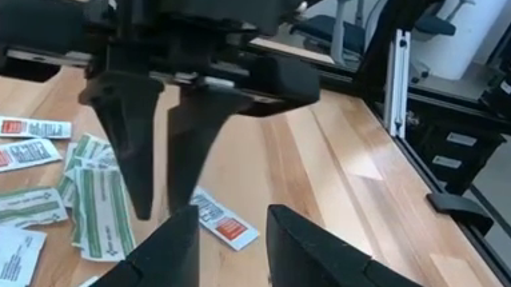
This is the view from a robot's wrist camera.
Question: How far should the end effector advance along its axis to be level with the green-striped packet near <28, 207>?
1: 8 centimetres
2: 16 centimetres
3: 5 centimetres
4: 2 centimetres
Answer: 2

Question: How far to the side of the end effector does the green-striped packet near <28, 207> lie?
1: left by 12 centimetres
2: right by 12 centimetres
Answer: 1

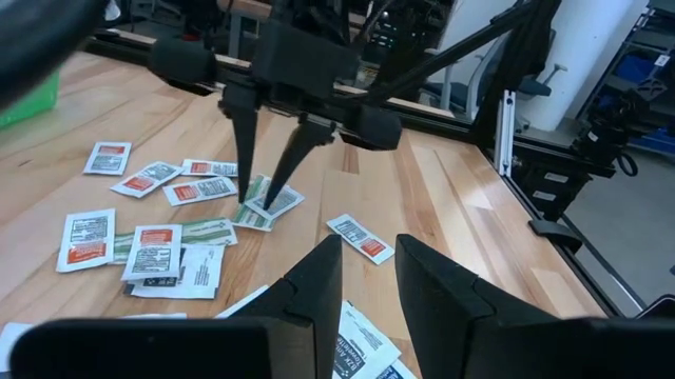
Question: How far should the end effector advance along its axis to be level with the green-striped packet near <247, 219>?
1: 18 centimetres
2: 3 centimetres
3: 10 centimetres
4: 5 centimetres
Answer: 1

Question: How far to the side of the end effector does the green-striped packet near <247, 219> lie?
1: right by 9 centimetres
2: left by 9 centimetres
Answer: 2

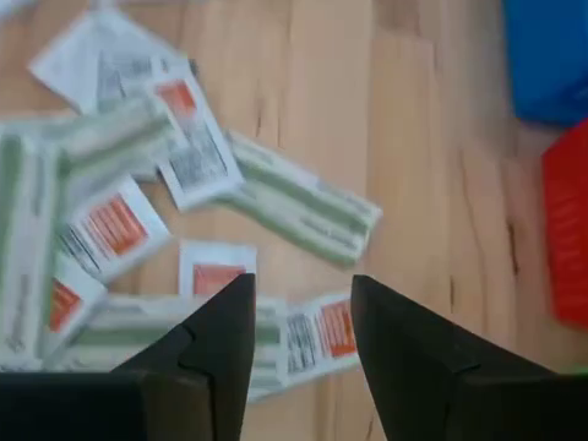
Question: How far should the end effector advance along its axis to be level with the green-striped packet near <310, 212>?
1: 8 centimetres
2: 13 centimetres
Answer: 1

Question: How far to the side of the end effector does the long green-striped strip near <11, 167> lie?
1: right by 12 centimetres
2: left by 12 centimetres
Answer: 2

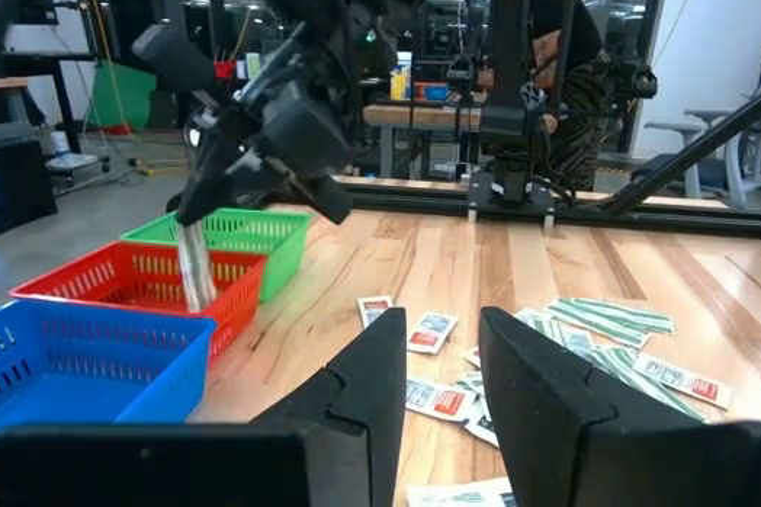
Question: How far should the end effector advance along its axis to be level with the long green-striped strip near <571, 315>?
1: 29 centimetres
2: 54 centimetres
Answer: 1

Question: How far to the side of the end effector does the long green-striped strip near <571, 315> lie?
1: right by 14 centimetres
2: left by 14 centimetres
Answer: 1

